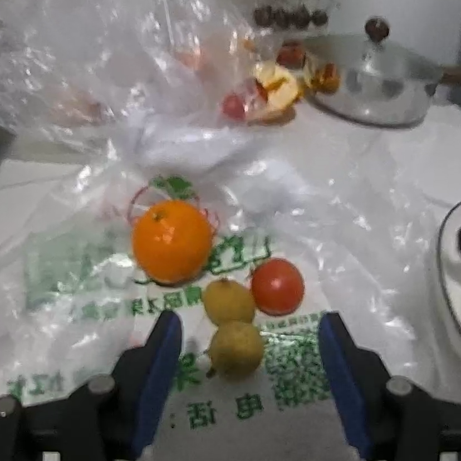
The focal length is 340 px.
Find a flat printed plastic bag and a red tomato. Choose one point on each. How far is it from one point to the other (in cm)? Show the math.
Flat printed plastic bag: pixel (82, 277), depth: about 18.5 cm
Red tomato: pixel (276, 287), depth: about 16.9 cm
Offset in the image plane: about 11.3 cm
Depth offset = 18.5 - 16.9 = 1.6 cm
Distance = sqrt(offset in the image plane^2 + depth offset^2) = sqrt(11.3^2 + 1.6^2) = 11.4 cm
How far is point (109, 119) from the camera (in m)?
0.25
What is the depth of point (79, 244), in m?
0.19
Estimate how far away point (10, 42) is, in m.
0.24
